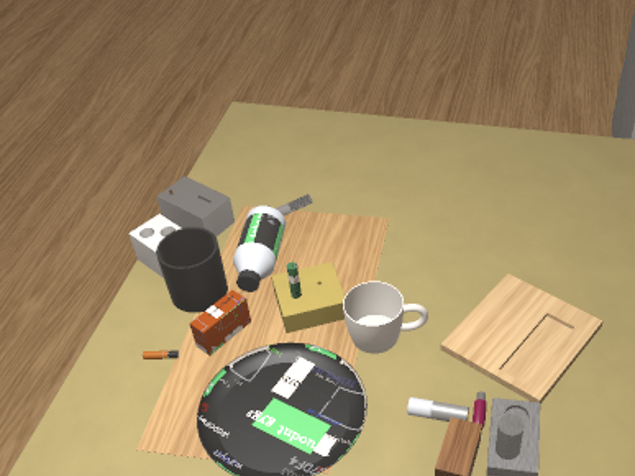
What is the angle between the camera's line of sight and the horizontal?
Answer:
About 42°
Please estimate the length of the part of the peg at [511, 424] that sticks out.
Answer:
About 1.9 inches
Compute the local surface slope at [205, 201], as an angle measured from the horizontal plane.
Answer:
About 0°
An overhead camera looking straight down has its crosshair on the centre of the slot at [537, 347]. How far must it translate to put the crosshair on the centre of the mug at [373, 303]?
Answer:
About 8.1 inches
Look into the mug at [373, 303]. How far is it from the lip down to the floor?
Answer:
About 2.2 inches
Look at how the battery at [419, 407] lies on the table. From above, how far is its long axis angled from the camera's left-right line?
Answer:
About 17°
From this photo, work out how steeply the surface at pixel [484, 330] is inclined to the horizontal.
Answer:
About 0°
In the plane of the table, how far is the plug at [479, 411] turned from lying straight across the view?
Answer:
About 77°
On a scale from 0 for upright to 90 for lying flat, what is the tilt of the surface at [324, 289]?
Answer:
About 89°
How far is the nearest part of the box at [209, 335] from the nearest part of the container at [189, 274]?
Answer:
About 1.2 inches
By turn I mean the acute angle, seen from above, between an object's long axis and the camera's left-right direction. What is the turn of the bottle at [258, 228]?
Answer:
About 81°
